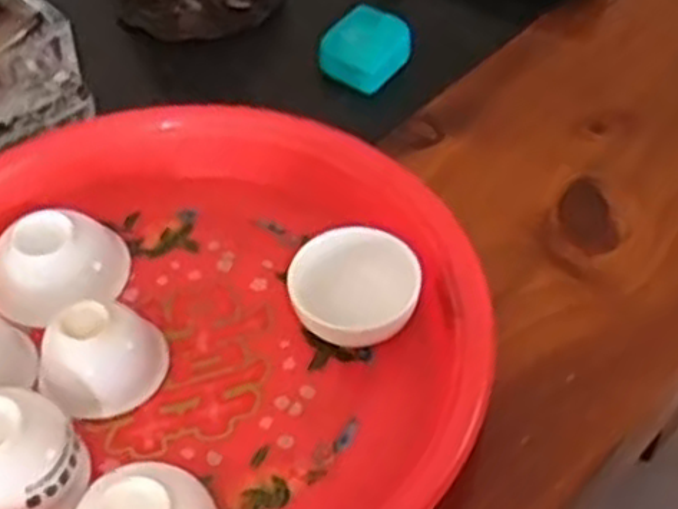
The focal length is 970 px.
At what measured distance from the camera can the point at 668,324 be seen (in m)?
0.417

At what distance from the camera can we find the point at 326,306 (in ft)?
1.286

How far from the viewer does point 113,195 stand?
0.462 meters

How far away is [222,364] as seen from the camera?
0.407 metres

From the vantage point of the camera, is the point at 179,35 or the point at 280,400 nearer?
the point at 280,400

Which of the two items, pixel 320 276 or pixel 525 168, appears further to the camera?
pixel 525 168

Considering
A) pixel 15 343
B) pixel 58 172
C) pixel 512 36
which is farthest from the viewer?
pixel 512 36

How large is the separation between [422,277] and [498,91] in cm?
15.8

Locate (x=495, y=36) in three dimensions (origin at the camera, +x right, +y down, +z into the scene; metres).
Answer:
(0.091, -0.124, 0.570)

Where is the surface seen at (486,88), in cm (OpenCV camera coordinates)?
(7.9, -8.8, 52.6)

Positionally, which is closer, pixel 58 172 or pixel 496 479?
pixel 496 479

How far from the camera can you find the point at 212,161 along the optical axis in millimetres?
470

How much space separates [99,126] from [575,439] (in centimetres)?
25.8

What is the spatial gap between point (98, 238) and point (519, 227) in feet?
0.626

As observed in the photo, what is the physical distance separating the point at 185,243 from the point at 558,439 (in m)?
0.192

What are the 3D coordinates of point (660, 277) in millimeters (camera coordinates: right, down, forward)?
(146, 10, 434)

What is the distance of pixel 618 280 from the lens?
0.432 metres

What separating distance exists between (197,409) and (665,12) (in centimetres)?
36.4

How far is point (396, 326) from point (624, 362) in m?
0.099

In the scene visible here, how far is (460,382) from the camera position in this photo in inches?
14.69

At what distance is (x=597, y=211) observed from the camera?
0.459 meters

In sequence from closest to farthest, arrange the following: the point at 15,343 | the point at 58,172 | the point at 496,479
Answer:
1. the point at 496,479
2. the point at 15,343
3. the point at 58,172

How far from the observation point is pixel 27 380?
1.308 ft
